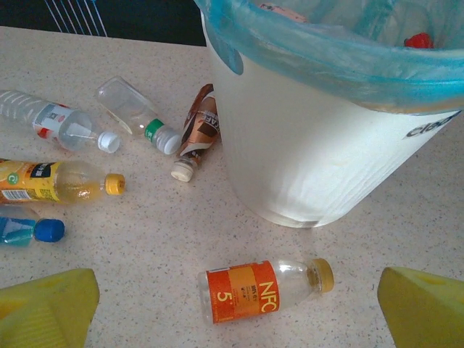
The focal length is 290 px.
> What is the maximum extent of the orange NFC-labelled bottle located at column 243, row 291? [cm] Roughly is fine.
approx. 16 centimeters
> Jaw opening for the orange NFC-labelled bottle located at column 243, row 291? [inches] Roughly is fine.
approx. 2 inches
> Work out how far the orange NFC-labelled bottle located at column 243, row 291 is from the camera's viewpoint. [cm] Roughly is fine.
approx. 31 centimeters
